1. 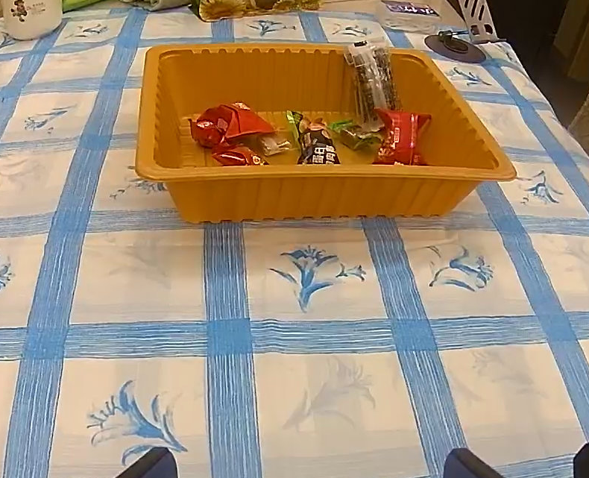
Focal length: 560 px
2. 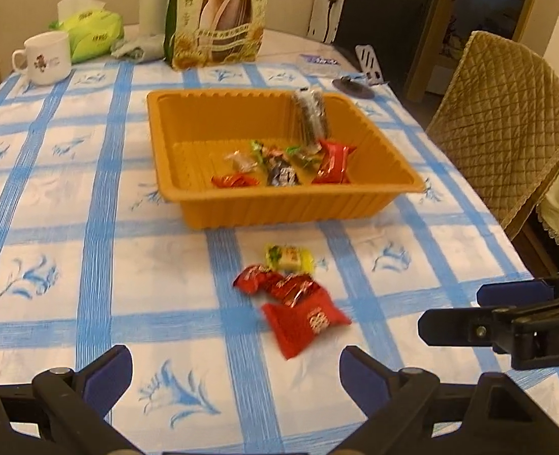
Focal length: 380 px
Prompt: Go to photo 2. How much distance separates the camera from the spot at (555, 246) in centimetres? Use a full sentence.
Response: The spot at (555, 246) appears at a camera distance of 171.6 centimeters.

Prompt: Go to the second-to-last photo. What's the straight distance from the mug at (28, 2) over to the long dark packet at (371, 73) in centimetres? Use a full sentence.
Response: A string stretched from the mug at (28, 2) to the long dark packet at (371, 73) would measure 45.6 centimeters.

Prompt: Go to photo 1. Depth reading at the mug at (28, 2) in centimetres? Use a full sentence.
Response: The mug at (28, 2) appears at a camera distance of 61.9 centimeters.

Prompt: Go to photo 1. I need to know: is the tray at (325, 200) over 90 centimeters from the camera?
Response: No.

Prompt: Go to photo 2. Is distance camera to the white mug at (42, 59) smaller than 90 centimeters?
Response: Yes.

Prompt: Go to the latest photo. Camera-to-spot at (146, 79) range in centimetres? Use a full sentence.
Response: The distance from the camera to the spot at (146, 79) is 59.8 centimeters.

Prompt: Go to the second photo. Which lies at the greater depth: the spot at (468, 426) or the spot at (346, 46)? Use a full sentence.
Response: In terms of distance to the camera, between the spot at (468, 426) and the spot at (346, 46) the larger belongs to the spot at (346, 46).

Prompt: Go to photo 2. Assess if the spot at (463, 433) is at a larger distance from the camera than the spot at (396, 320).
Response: No.

